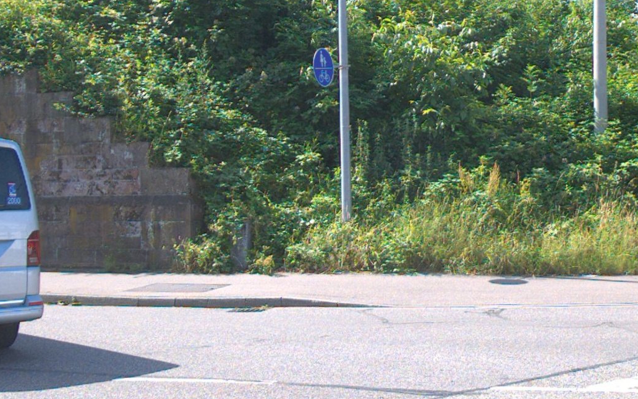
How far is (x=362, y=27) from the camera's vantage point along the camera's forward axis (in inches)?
904

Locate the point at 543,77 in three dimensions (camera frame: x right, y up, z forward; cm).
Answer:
(568, 296, 2483)

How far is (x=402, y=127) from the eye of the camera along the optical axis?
1822 cm

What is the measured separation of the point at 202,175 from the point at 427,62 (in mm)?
4596

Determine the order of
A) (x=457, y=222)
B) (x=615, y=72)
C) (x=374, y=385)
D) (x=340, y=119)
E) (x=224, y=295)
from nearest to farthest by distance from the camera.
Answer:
1. (x=374, y=385)
2. (x=224, y=295)
3. (x=457, y=222)
4. (x=340, y=119)
5. (x=615, y=72)

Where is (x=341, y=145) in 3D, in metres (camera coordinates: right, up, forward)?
(0.44, 1.00, 19.23)

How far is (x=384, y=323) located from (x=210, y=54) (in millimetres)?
10040

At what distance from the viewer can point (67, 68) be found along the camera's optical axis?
714 inches

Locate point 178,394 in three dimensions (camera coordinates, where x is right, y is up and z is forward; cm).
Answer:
(-103, -137, 756)

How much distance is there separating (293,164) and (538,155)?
4.65m

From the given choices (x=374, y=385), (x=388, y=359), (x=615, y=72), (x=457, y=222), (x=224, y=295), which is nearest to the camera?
(x=374, y=385)

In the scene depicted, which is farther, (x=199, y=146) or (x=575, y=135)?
(x=575, y=135)

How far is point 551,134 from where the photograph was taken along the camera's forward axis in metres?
18.8

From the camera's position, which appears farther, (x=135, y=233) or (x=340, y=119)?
(x=340, y=119)

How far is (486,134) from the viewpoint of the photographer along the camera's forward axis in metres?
18.6

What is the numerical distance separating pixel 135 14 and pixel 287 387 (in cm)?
1478

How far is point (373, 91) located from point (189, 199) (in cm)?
417

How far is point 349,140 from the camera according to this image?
1802 cm

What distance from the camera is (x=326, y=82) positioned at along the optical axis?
1695 centimetres

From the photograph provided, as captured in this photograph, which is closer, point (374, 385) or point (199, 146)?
point (374, 385)

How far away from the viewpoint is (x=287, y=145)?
62.5 feet

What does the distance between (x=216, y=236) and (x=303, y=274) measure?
1.76 meters

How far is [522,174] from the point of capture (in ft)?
59.4
